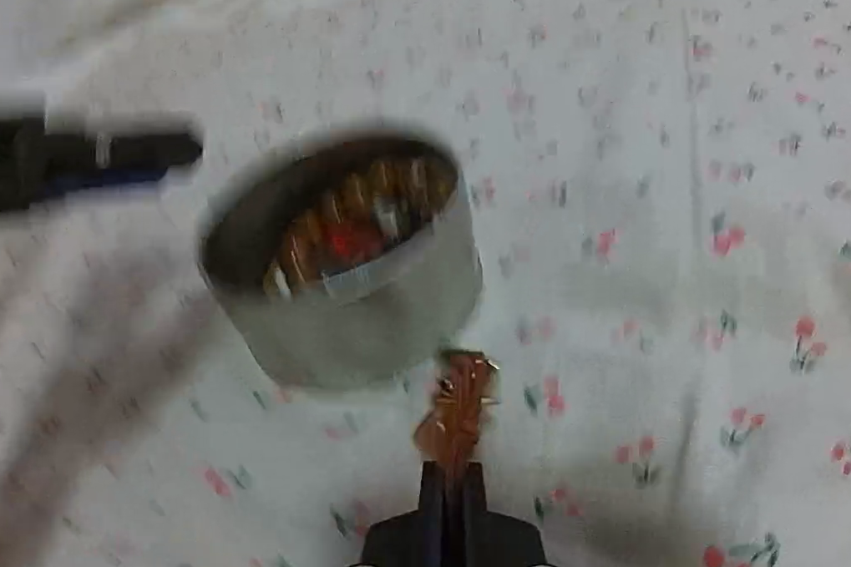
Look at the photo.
- is the tin thinner than 12 cm across
True or false?
- true
- How far into the scene is the tin, counting from the camera?
- It's 14.9 cm away.
- What depth does the camera see the brown pendant at?
- That's 14.7 cm.
